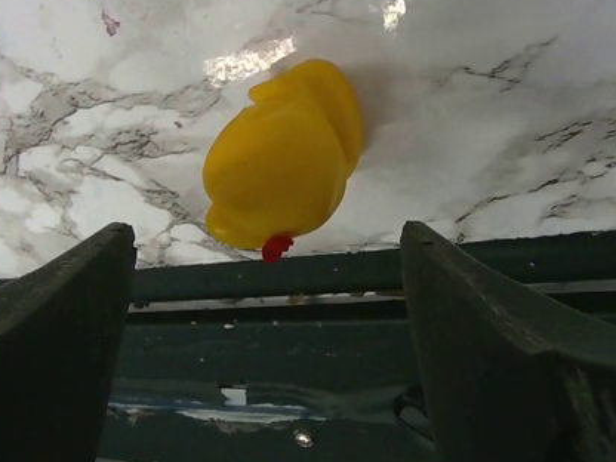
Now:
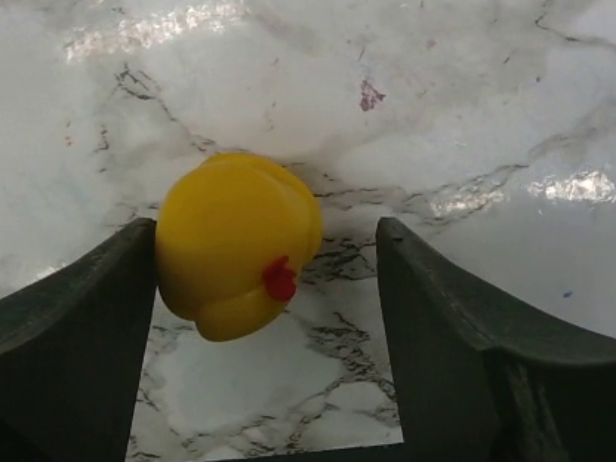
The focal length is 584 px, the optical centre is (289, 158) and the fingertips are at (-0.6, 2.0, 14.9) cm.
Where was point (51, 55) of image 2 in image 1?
out of view
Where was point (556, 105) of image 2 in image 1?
[243, 13]
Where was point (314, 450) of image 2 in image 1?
[176, 266]
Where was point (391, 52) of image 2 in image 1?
out of view
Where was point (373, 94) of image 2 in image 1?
[112, 22]
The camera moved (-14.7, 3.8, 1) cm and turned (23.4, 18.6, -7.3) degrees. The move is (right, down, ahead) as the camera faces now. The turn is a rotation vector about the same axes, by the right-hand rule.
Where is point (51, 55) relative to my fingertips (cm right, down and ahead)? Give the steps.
In image 1: out of view, so can't triangulate
Depth by eye ≈ 17.4 cm
Right of the camera = (x − centre x) × depth / focal length = (51 − 289) × 17.4 / 584 = -7.1 cm
Down from the camera = (y − centre y) × depth / focal length = (55 − 158) × 17.4 / 584 = -3.1 cm
Offset = (right, down, depth) − fingertips = (-7.1, -3.1, 17.4) − (-0.6, 2.0, 14.9) = (-6.5, -5.1, 2.5) cm
Between the fingers? no
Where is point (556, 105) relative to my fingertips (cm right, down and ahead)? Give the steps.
In image 1: (243, 13)
Lens distortion: small
Without the rotation = (243, 13) rotated by (-23.4, -18.6, 7.3) degrees = (45, 237)
Parallax in x = 45 − 556 = -511 px
Pixels from centre = 45 − 289 = -244 px
Depth = (focal length × move right − pixels from centre × move ahead) / parallax = (584 × (-14.7) − (-244) × 1) / (-511) = (-8584.8 − (-244)) / (-511) = -8340.8 / (-511) = 16.3 cm
Right of the camera = (x − centre x) × depth / focal length = (556 − 289) × 16.3 / 584 = 7.5 cm
Down from the camera = (y − centre y) × depth / focal length = (105 − 158) × 16.3 / 584 = -1.5 cm
Offset = (right, down, depth) − fingertips = (7.5, -1.5, 16.3) − (-0.6, 2.0, 14.9) = (8.1, -3.5, 1.4) cm
Between the fingers? no
